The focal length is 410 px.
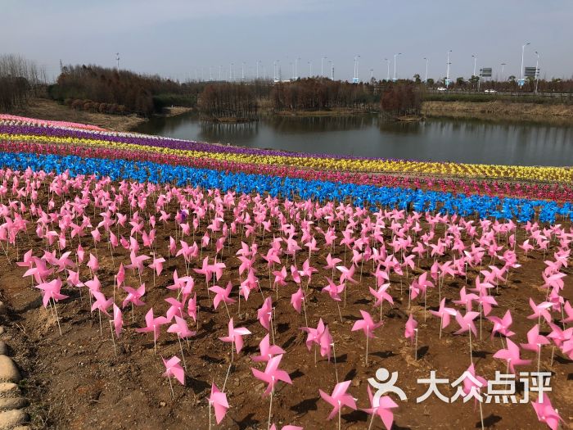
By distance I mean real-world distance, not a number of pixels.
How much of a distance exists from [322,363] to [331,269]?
254cm

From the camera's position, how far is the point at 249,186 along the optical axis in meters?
13.1

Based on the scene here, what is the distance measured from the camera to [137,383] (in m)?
3.84

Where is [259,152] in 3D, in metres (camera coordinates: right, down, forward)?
(-1.80, -4.09, 26.67)

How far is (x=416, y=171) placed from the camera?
20109 mm

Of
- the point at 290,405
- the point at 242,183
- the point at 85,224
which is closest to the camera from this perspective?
the point at 290,405

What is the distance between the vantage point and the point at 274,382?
3.25 meters

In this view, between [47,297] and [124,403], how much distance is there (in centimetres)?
167

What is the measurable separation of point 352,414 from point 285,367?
85 cm

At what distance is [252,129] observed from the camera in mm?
63000

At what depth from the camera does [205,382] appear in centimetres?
386

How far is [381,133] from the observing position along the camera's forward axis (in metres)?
52.7

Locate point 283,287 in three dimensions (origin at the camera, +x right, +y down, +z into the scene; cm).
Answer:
(-4, 104, 588)

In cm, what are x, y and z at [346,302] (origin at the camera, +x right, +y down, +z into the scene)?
(81, 117, 543)

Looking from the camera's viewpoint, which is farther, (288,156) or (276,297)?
(288,156)

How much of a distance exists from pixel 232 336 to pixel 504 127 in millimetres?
65382

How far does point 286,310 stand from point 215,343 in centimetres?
108

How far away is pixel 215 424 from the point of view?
11.1 ft

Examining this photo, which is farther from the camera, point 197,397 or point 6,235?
point 6,235

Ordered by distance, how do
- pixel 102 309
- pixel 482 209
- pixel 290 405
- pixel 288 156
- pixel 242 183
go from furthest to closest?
pixel 288 156 → pixel 242 183 → pixel 482 209 → pixel 102 309 → pixel 290 405

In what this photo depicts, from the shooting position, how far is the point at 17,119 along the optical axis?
35594 millimetres

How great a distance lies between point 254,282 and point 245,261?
16.4 inches

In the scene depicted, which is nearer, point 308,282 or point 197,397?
point 197,397
